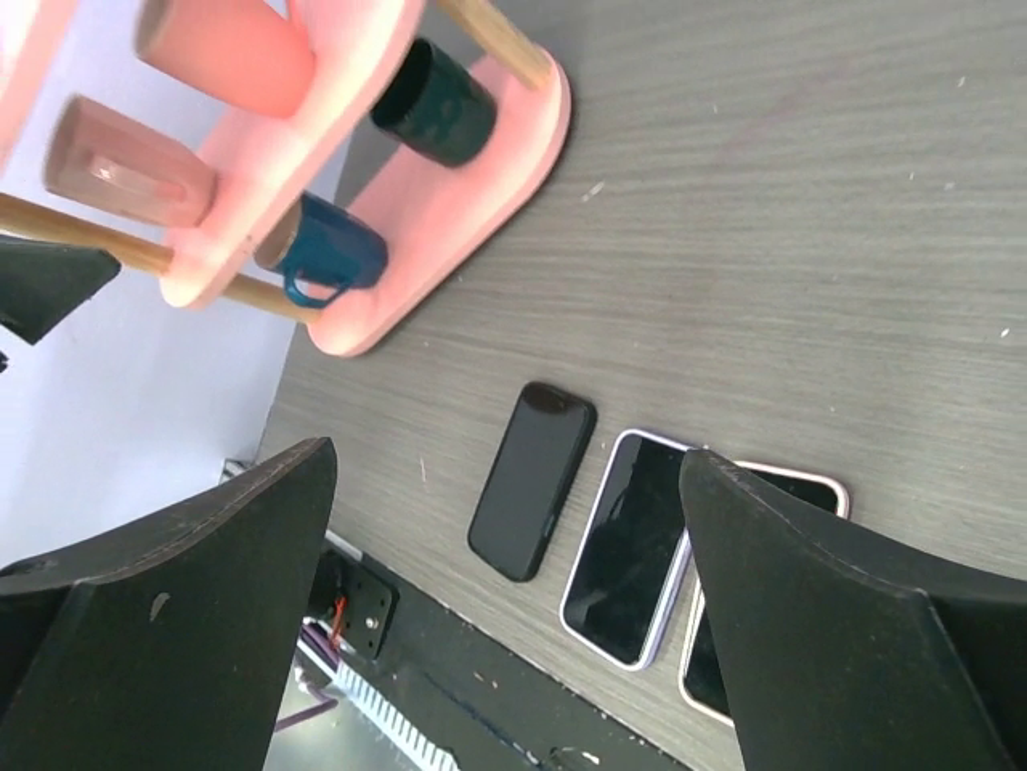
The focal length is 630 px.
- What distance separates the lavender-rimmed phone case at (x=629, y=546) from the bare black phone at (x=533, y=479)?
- 9.9 cm
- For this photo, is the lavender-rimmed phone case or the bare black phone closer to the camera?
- the lavender-rimmed phone case
